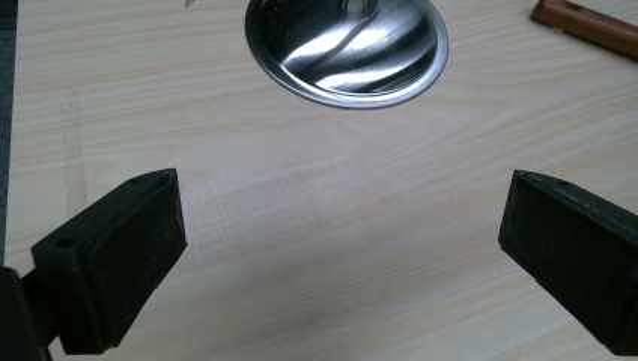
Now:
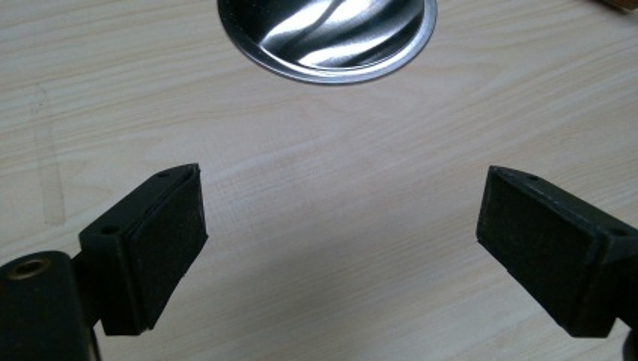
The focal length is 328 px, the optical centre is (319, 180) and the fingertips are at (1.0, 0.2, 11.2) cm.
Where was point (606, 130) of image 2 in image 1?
[602, 168]
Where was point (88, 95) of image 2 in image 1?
[116, 101]
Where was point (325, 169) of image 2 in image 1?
[340, 187]
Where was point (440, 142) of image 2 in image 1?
[448, 169]
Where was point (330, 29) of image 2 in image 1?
[348, 55]
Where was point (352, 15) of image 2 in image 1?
[370, 44]
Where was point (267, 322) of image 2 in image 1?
[276, 332]
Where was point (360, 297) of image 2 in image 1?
[368, 312]
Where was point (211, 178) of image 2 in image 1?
[230, 188]
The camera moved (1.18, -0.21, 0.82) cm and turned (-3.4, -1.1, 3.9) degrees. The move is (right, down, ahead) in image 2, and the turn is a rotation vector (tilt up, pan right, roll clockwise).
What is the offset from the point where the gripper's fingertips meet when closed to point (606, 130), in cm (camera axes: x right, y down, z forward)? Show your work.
In image 1: (602, 168)
Lens distortion: small
Without the rotation = (602, 168) rotated by (3.4, 1.1, -3.9) degrees = (613, 128)
Disparity in x = 613 - 606 = 7 px, too small to triangulate
Depth ≈ 19.6 cm
Right of the camera ≈ 17.3 cm
Down from the camera ≈ -3.1 cm
Offset = (right, down, depth) - fingertips = (17.3, -3.1, 19.6) - (1.0, 0.2, 11.2) = (16.3, -3.3, 8.4) cm
Between the fingers? no
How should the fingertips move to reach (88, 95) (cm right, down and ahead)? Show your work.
In image 1: (116, 101)
Lens distortion: small
Without the rotation = (116, 101) rotated by (3.4, 1.1, -3.9) degrees = (116, 95)
Disparity in x = 116 - 88 = 28 px
Pixels from centre = 116 - 319 = -203 px
Depth = (focal length × move right - pixels from centre × move ahead) / disparity = (328 × 1.18 - (-203) × 0.82) / 28 = (387.04 - (-166.46)) / 28 = 553.5 / 28 = 19.8 cm
Right of the camera ≈ -14.1 cm
Down from the camera ≈ -5.2 cm
Offset = (right, down, depth) - fingertips = (-14.1, -5.2, 19.8) - (1.0, 0.2, 11.2) = (-15.1, -5.4, 8.6) cm
Between the fingers? no
